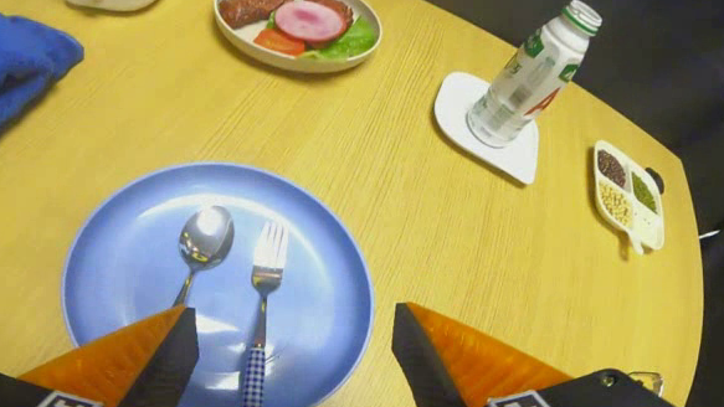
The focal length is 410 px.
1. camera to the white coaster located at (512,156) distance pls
434 mm
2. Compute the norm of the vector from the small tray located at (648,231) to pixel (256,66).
543 mm
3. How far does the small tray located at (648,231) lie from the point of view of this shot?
442 mm
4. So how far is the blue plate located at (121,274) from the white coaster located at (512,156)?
400 mm
